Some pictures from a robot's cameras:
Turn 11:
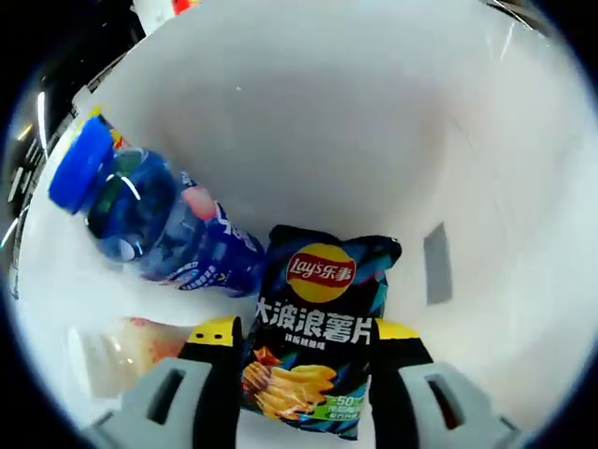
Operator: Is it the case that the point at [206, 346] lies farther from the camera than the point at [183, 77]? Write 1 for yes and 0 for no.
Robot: 0
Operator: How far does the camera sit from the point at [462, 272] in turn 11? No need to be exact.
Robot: 8 centimetres
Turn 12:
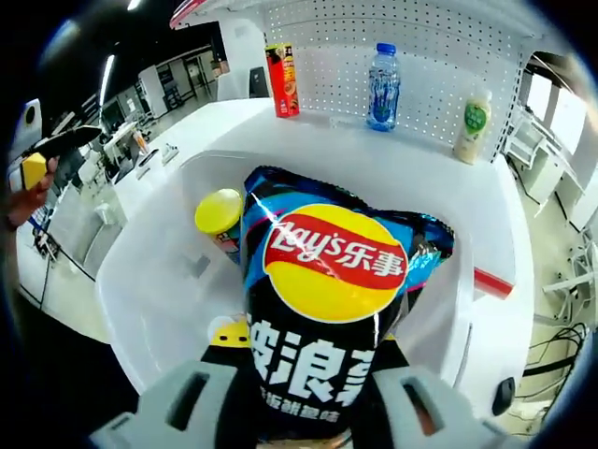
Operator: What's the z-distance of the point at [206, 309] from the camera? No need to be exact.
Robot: 35 centimetres
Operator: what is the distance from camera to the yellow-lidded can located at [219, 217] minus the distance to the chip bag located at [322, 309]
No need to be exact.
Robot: 16 centimetres
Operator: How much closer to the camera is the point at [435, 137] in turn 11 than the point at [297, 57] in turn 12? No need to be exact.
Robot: 33 centimetres
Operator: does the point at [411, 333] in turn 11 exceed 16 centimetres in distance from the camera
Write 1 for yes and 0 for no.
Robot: 0
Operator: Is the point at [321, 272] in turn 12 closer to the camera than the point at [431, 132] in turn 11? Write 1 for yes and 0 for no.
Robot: 1
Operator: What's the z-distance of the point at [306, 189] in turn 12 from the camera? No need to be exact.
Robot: 9 centimetres
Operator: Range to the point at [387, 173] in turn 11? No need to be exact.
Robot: 12 centimetres
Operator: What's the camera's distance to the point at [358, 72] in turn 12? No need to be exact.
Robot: 38 centimetres
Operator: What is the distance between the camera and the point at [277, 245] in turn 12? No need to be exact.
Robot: 7 centimetres
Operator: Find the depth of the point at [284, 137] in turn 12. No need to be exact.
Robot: 41 centimetres
